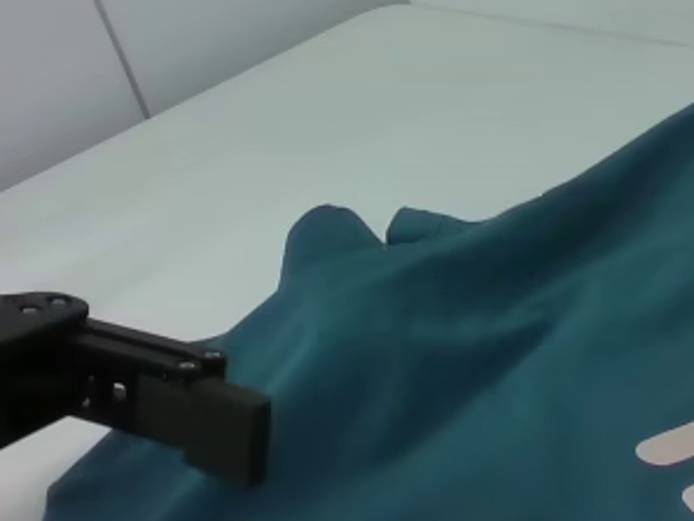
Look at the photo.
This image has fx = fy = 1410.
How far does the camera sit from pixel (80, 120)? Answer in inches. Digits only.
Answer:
35.9
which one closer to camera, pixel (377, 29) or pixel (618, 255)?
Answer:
pixel (618, 255)
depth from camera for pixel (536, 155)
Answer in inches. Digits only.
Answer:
24.5
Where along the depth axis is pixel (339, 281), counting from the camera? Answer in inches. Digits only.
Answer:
20.6
